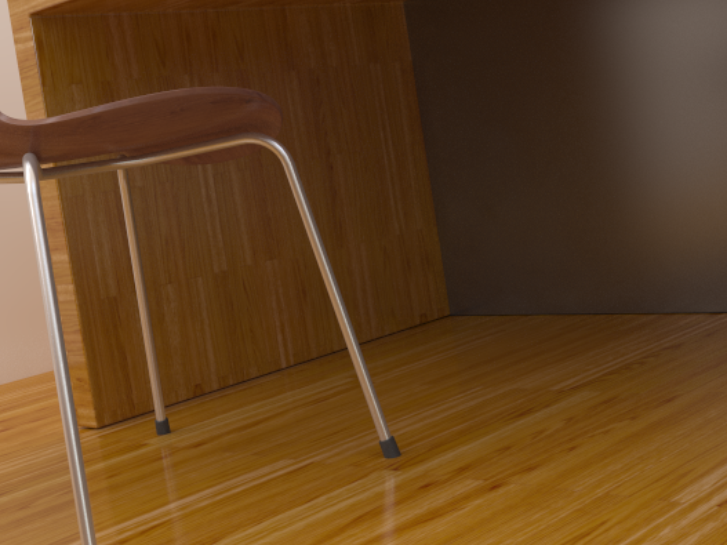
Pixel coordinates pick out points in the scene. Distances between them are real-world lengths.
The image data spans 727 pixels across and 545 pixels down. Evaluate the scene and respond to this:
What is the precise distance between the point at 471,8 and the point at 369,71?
20cm

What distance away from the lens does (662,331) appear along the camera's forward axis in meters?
1.72

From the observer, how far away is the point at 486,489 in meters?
1.12

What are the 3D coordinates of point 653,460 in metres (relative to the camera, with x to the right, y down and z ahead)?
(0.27, 0.17, 1.13)

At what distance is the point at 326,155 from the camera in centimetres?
197

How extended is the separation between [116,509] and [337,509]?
257 mm

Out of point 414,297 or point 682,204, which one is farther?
point 414,297

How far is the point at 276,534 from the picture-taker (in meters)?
1.09

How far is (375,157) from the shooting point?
205 centimetres

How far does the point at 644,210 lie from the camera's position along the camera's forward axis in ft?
6.05

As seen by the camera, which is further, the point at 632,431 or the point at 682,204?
the point at 682,204

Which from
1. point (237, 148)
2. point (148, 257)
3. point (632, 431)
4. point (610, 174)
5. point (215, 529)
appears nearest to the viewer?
point (215, 529)

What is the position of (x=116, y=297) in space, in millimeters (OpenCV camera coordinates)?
(-337, 33, 1692)

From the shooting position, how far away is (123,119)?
1.11 m

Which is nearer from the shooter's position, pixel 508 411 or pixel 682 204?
pixel 508 411

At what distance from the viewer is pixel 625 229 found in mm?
1873

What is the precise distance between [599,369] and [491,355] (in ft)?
0.77

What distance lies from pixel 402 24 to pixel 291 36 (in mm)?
260

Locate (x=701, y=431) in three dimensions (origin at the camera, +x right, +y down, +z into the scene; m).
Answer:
(0.33, 0.15, 1.19)

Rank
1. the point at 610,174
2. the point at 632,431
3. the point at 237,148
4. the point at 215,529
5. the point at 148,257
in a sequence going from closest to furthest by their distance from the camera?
1. the point at 215,529
2. the point at 632,431
3. the point at 237,148
4. the point at 148,257
5. the point at 610,174

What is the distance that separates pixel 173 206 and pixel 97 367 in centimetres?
25

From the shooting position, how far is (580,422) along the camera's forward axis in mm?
1298

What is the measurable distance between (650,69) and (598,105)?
0.11 metres
